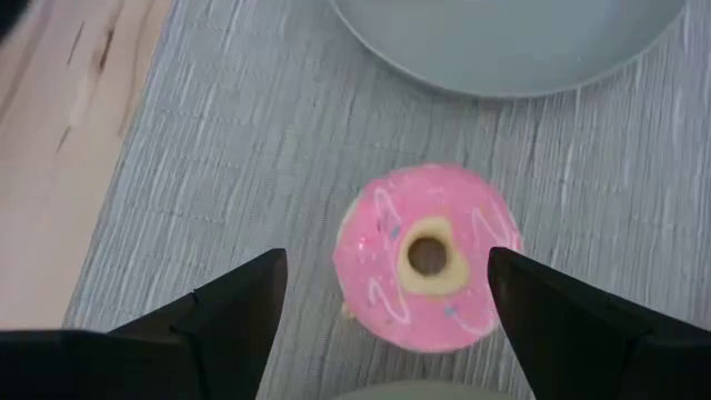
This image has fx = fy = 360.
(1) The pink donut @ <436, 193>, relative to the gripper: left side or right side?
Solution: Right
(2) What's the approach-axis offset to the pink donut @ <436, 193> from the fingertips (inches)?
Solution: Around 1.9 inches
